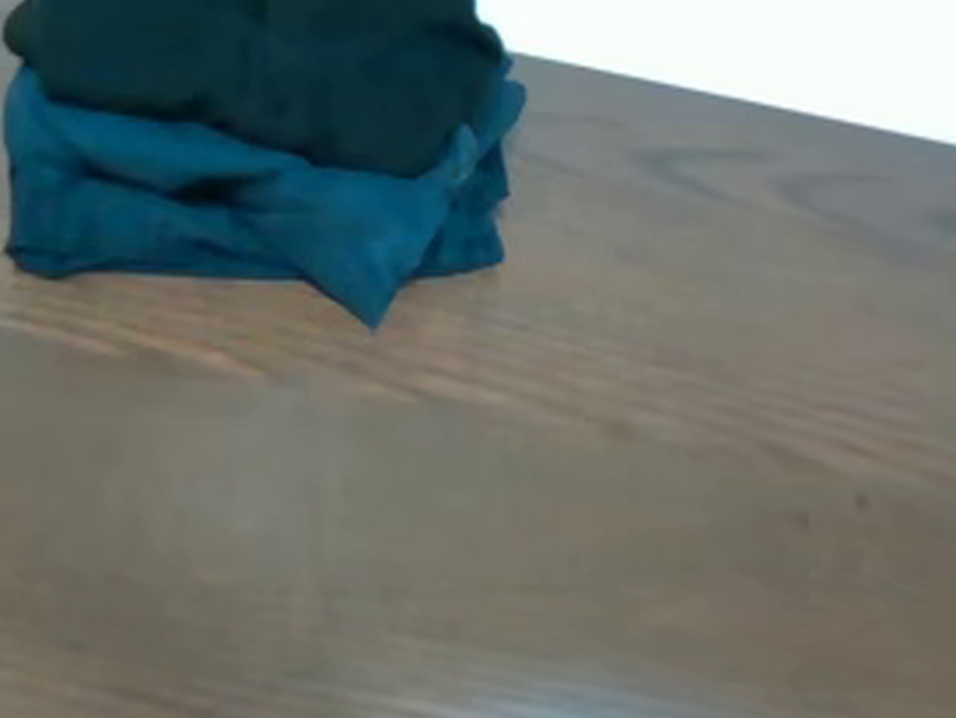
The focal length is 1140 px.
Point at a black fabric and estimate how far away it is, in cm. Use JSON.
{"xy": [173, 26], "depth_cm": 50.6}
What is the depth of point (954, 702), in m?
0.48
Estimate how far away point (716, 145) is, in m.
0.73
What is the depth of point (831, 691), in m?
0.47
